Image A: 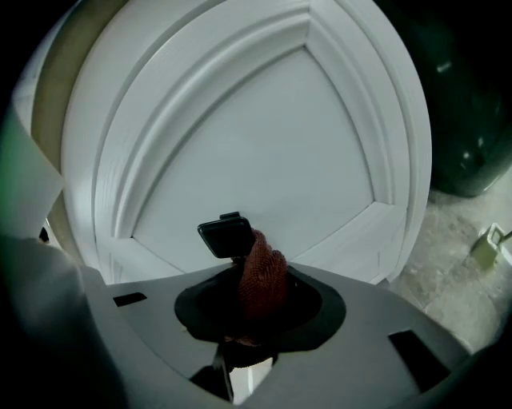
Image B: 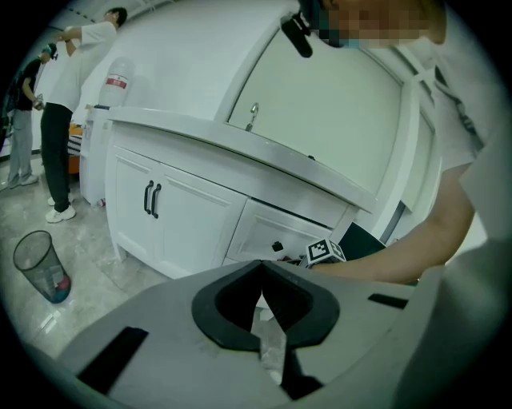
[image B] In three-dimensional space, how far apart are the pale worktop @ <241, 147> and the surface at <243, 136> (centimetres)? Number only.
2.5
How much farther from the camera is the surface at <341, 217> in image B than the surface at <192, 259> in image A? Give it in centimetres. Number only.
22.7
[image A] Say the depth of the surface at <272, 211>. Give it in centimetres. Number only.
8.5
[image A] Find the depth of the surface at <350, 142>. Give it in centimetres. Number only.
6.7
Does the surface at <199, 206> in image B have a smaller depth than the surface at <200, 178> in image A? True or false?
false
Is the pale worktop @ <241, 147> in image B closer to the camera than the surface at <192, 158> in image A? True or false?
false
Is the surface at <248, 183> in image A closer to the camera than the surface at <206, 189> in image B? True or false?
true
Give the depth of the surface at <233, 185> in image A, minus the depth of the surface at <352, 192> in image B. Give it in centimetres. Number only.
-19.2
